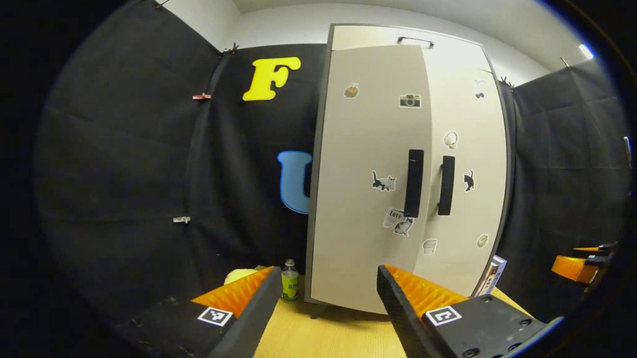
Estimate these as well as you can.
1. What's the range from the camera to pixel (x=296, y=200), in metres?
Roughly 0.866 metres.
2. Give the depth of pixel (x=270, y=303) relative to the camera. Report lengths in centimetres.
Roughly 10.8 centimetres.
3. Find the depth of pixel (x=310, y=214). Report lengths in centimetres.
Roughly 46.5 centimetres.
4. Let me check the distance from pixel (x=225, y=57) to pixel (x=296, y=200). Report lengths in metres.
Roughly 1.045 metres.
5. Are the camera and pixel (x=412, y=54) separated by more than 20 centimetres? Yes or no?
Yes.
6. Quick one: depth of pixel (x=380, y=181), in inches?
Roughly 15.0 inches.
